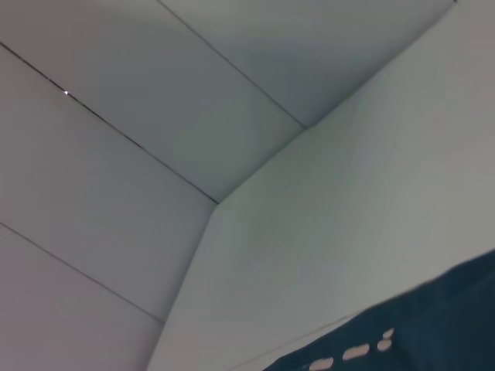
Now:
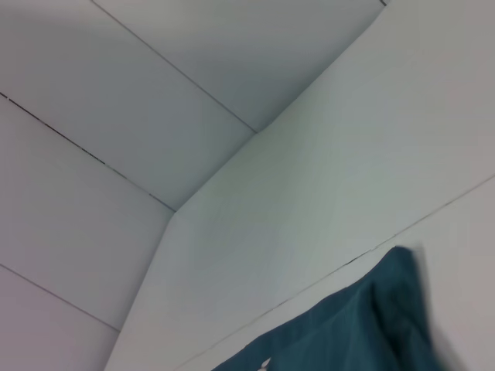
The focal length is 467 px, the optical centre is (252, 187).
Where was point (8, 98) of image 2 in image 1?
[57, 85]
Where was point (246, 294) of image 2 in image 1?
[300, 305]
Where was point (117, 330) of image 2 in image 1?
[161, 321]
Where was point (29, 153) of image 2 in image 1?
[77, 141]
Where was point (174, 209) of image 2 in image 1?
[217, 201]
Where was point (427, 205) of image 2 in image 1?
out of view
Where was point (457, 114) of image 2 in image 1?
out of view
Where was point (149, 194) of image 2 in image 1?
[192, 185]
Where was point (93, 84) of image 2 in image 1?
[142, 74]
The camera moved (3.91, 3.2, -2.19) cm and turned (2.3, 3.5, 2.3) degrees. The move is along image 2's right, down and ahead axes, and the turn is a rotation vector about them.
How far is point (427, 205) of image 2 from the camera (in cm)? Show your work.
In image 1: out of view, so can't triangulate
Depth by eye ≈ 42.9 cm
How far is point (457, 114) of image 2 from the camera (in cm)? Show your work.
In image 1: out of view, so can't triangulate
Depth by eye ≈ 47.7 cm
